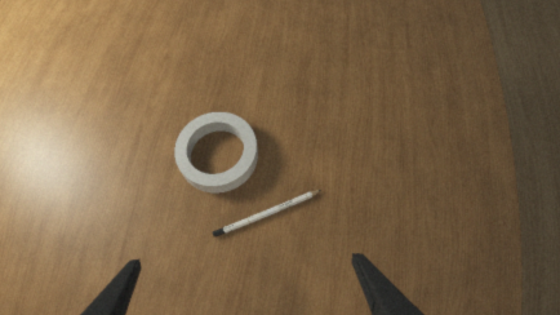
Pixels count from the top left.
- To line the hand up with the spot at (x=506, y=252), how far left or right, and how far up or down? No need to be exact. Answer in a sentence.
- The offset is 34 cm to the right and 17 cm down.
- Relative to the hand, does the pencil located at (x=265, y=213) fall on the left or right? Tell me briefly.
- Confirmed: right.
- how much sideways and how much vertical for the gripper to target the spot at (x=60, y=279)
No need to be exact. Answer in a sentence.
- Move 24 cm to the left and 23 cm down.
